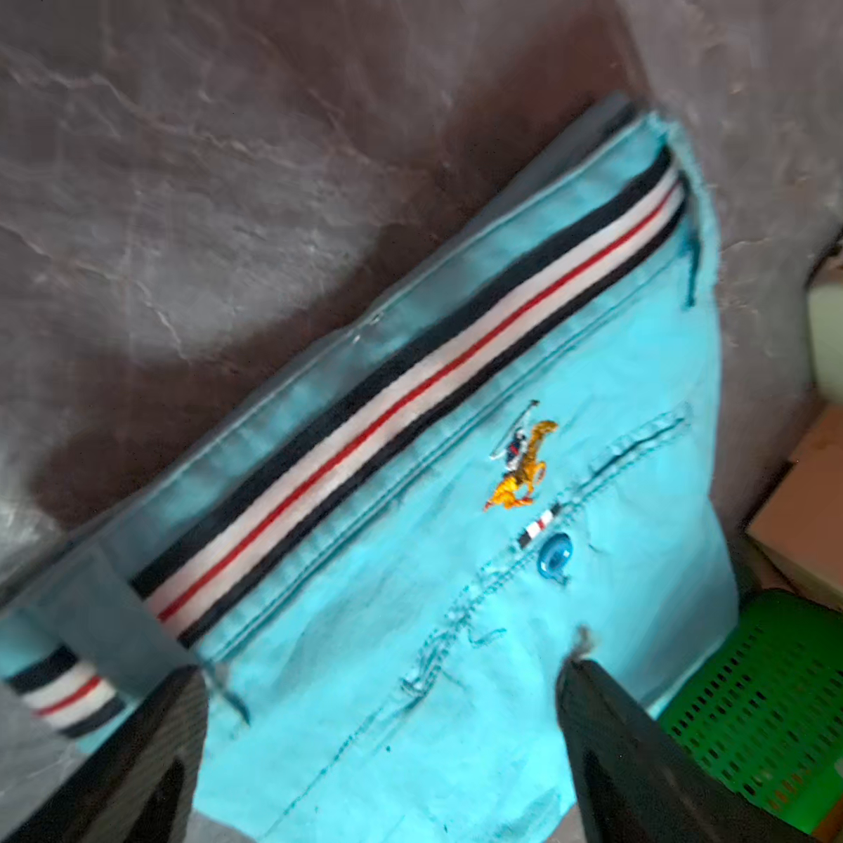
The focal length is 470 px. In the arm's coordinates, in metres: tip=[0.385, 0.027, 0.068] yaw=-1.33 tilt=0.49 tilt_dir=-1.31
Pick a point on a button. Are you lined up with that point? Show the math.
Button: pixel (556, 551)
Going straight down, the gripper lands at: (332, 585)
Error right in the image ≈ 0.088 m
Error up in the image ≈ -0.029 m, after correcting for the viewing angle (in raw pixels, the point is above the landing spot)
Image right, in the arm's axes = (cos(yaw), sin(yaw)) = (cos(-1.33), sin(-1.33)) = (0.238, -0.971)
Image up, in the arm's axes = (-sin(yaw), cos(yaw)) = (0.971, 0.238)
Move = error right * image right + error up * image up = 0.088 * (0.238, -0.971) + (-0.029) * (0.971, 0.238) = (-0.007, -0.092) m
New position = tip + move = (0.385, 0.027) + (-0.007, -0.092) = (0.378, -0.065) m
Length of the move = sqrt((-0.007)^2 + (-0.092)^2) = 0.092 m
Lined up (within 0.02 m)? 0.092 >= 0.02, so no
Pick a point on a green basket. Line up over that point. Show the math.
Green basket: pixel (790, 707)
Going straight down, the gripper lands at: (332, 585)
Error right in the image ≈ 0.287 m
Error up in the image ≈ -0.199 m
Image right, in the arm's axes = (cos(yaw), sin(yaw)) = (cos(-1.33), sin(-1.33)) = (0.238, -0.971)
Image up, in the arm's axes = (-sin(yaw), cos(yaw)) = (0.971, 0.238)
Move = error right * image right + error up * image up = 0.287 * (0.238, -0.971) + (-0.199) * (0.971, 0.238) = (-0.125, -0.326) m
New position = tip + move = (0.385, 0.027) + (-0.125, -0.326) = (0.260, -0.299) m
Length of the move = sqrt((-0.125)^2 + (-0.326)^2) = 0.349 m
Already lined up (within 0.02 m)? 0.349 >= 0.02, so no
